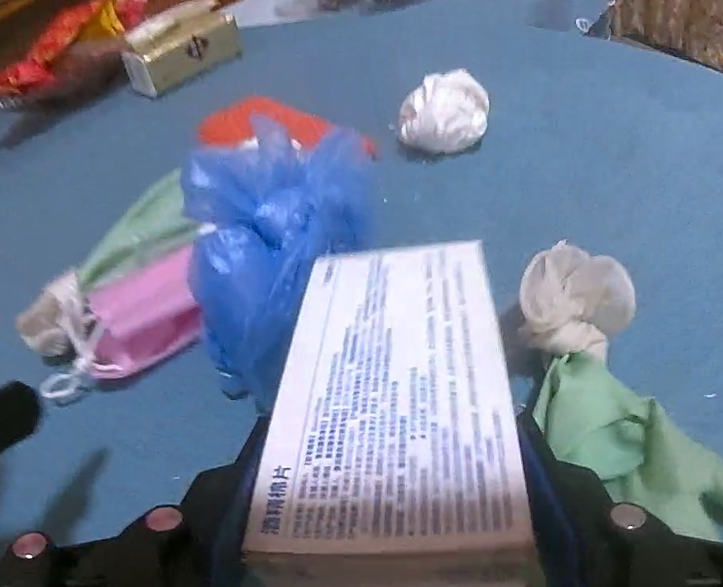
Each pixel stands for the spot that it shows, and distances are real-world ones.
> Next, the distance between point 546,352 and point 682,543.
97 mm
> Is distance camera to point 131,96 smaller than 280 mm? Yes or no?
no
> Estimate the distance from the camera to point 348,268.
151 mm
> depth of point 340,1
576 mm
